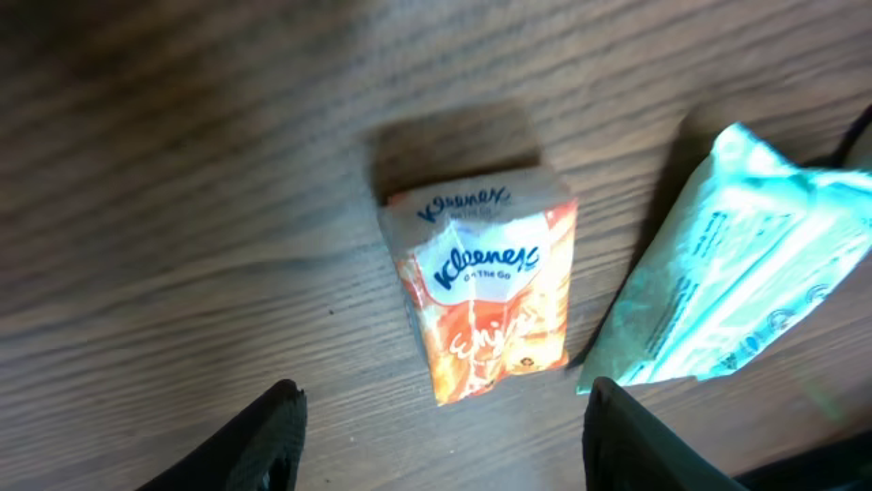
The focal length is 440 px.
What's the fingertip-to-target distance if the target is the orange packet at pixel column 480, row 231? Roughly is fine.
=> ~0.04 meters.
